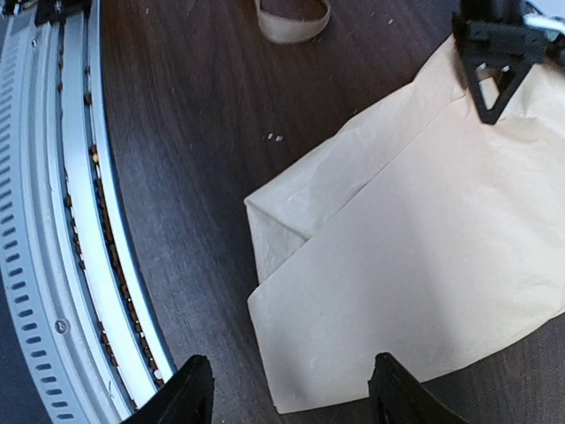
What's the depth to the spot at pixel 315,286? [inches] 7.8 inches.
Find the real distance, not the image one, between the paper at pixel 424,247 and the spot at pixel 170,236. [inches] 7.1 inches.
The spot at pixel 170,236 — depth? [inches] 7.7 inches.
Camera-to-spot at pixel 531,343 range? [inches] 8.6 inches.
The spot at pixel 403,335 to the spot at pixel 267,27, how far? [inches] 10.7 inches.
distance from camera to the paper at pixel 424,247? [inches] 8.0 inches.
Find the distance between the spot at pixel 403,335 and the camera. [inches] 7.5 inches.
